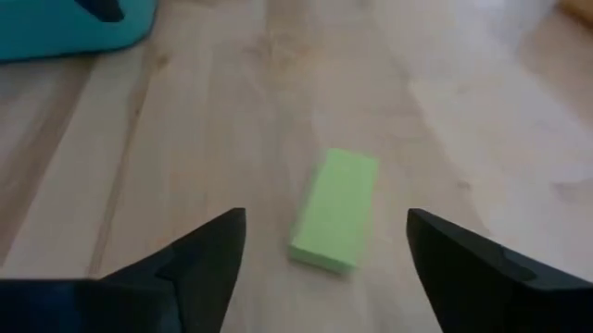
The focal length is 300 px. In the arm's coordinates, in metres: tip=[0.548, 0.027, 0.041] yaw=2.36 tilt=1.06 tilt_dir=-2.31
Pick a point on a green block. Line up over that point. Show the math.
Green block: at (330, 229)
Where the gripper would land: (327, 251)
Error right in the image: about 0.002 m
Error up in the image: about 0.011 m
Image right, in the arm's axes = (cos(yaw), sin(yaw)) = (cos(2.36), sin(2.36)) = (-0.710, 0.704)
Image up, in the arm's axes = (-sin(yaw), cos(yaw)) = (-0.704, -0.710)
Move = error right * image right + error up * image up = 0.002 * (-0.710, 0.704) + 0.011 * (-0.704, -0.710) = (-0.009, -0.006) m
New position = tip + move = (0.548, 0.027) + (-0.009, -0.006) = (0.539, 0.021) m
Length of the move = sqrt((-0.009)^2 + (-0.006)^2) = 0.011 m
Lined up already (within 0.02 m)? 0.011 < 0.02, so yes
